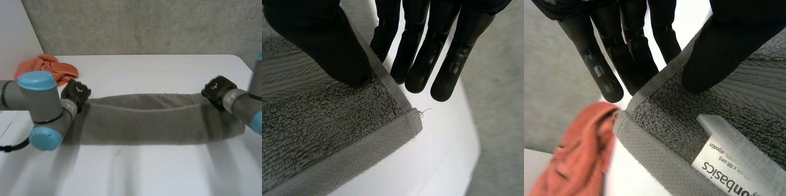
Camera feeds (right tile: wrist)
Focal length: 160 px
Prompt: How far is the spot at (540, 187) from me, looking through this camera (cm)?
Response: Its depth is about 34.0 cm.

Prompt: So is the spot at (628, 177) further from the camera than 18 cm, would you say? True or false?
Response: true

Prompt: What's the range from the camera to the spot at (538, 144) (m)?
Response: Looks like 0.547 m.

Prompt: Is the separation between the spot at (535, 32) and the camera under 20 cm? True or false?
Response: false

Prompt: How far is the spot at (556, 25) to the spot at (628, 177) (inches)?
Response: It's about 19.5 in.

